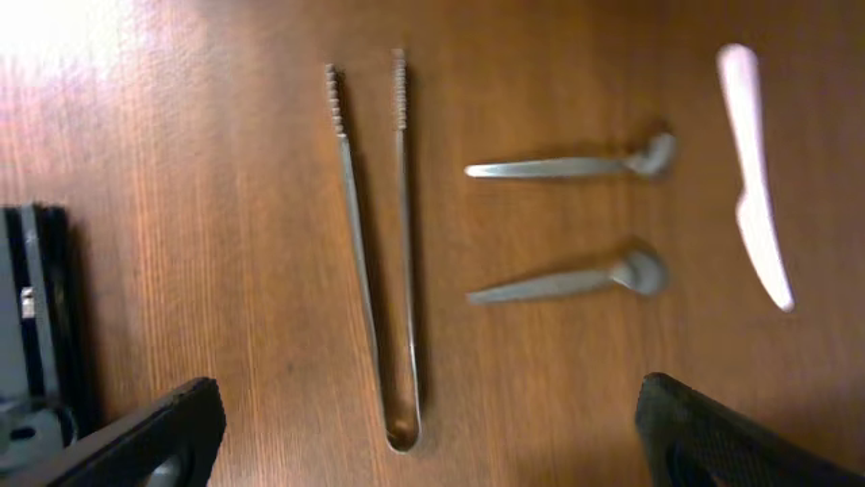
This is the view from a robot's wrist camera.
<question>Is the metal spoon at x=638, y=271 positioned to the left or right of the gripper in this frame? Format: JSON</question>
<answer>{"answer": "right"}</answer>
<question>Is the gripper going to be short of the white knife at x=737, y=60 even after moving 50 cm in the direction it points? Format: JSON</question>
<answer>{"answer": false}</answer>
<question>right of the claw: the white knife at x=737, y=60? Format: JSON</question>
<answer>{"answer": true}</answer>
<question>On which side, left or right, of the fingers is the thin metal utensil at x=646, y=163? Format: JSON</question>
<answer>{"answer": "right"}</answer>
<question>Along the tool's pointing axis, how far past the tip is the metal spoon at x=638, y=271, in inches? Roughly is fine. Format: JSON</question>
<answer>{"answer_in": 7}</answer>
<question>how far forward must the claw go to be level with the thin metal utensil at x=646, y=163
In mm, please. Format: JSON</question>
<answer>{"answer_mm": 205}</answer>
